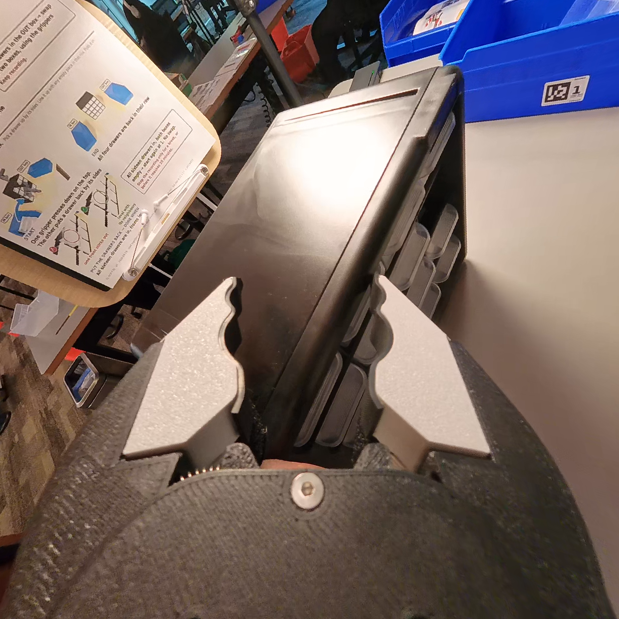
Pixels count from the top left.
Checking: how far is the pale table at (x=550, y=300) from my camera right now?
About 0.275m

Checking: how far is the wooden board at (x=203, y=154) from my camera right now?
About 0.429m

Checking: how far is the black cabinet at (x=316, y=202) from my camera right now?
About 0.174m

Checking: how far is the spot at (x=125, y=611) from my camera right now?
About 0.038m

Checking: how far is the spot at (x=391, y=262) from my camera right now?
About 0.192m

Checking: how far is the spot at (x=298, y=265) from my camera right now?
About 0.158m

